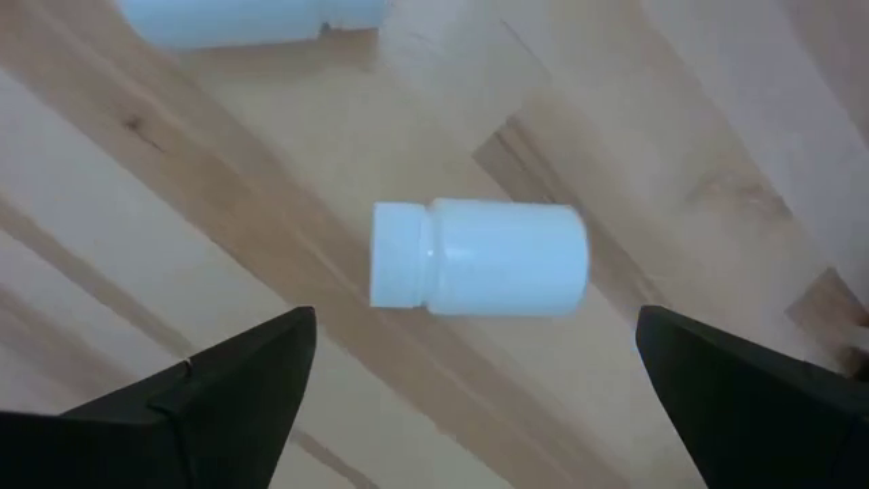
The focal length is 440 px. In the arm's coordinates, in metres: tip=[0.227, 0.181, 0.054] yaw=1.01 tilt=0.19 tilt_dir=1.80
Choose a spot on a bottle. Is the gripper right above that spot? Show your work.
Bottle: pixel (471, 257)
Going straight down, the gripper lands at: (458, 284)
Gap right in the image ~ 0.004 m
Gap up in the image ~ 0.008 m
Image right, in the arm's axes = (cos(yaw), sin(yaw)) = (cos(1.01), sin(1.01)) = (0.532, 0.847)
Image up, in the arm's axes = (-sin(yaw), cos(yaw)) = (-0.847, 0.532)
Move = gap right * image right + gap up * image up = 0.004 * (0.532, 0.847) + 0.008 * (-0.847, 0.532) = (-0.005, 0.008) m
Goal = tip + move = (0.227, 0.181) + (-0.005, 0.008) = (0.222, 0.189) m
Length of the move = sqrt((-0.005)**2 + 0.008**2) = 0.009 m
Lined up (within 0.02 m)? 0.009 < 0.02, so yes
